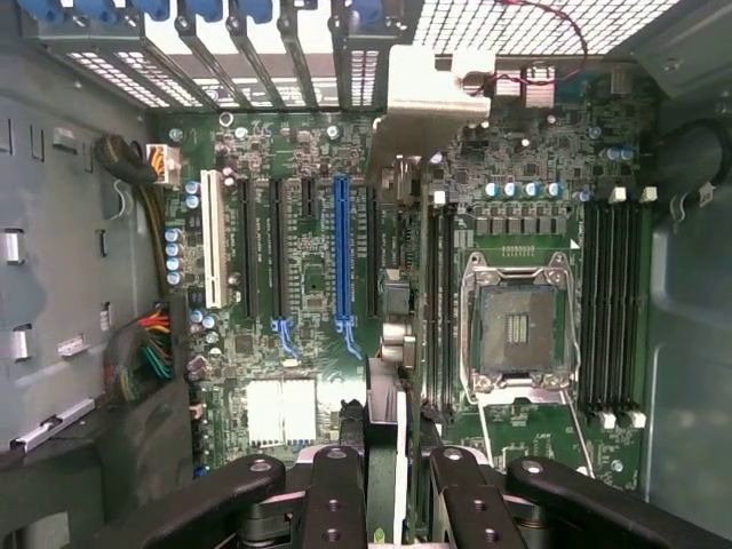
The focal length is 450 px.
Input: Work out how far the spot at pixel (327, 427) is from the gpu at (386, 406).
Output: About 18.3 centimetres.
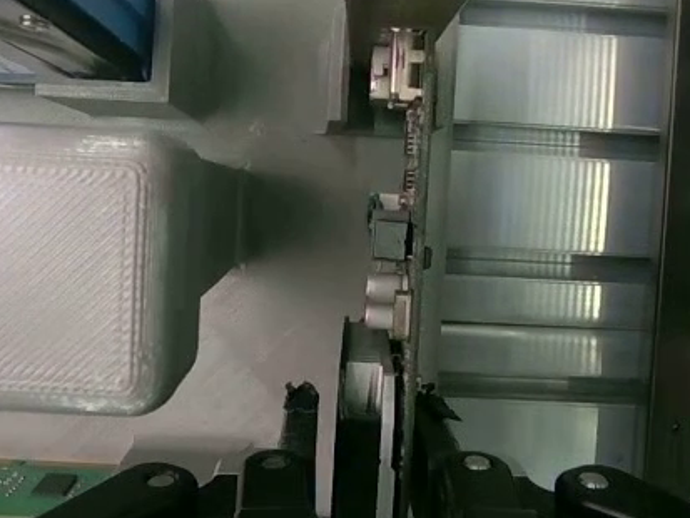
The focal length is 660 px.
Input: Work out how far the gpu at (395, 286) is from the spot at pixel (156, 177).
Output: About 7.9 centimetres.
